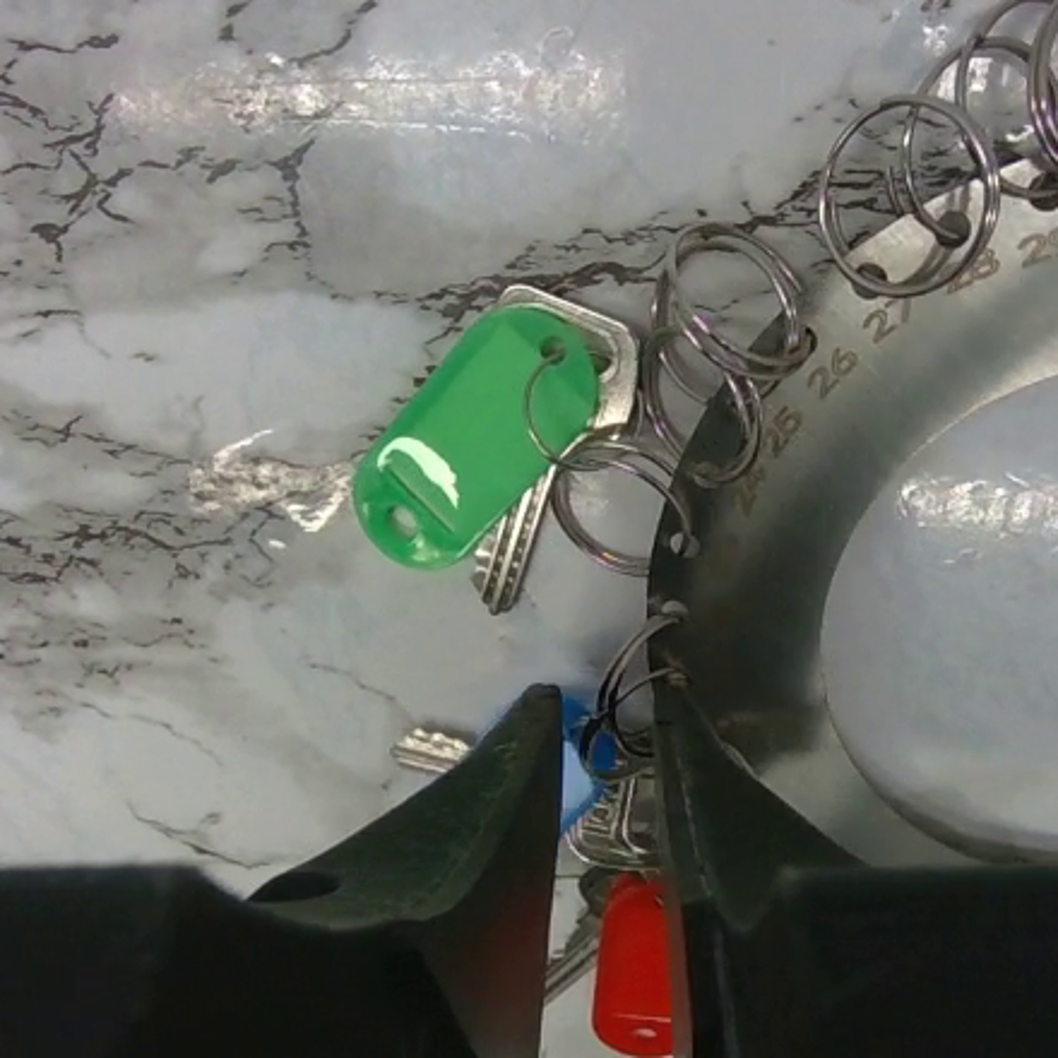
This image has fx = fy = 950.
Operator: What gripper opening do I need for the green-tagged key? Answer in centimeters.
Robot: 2.1 centimeters
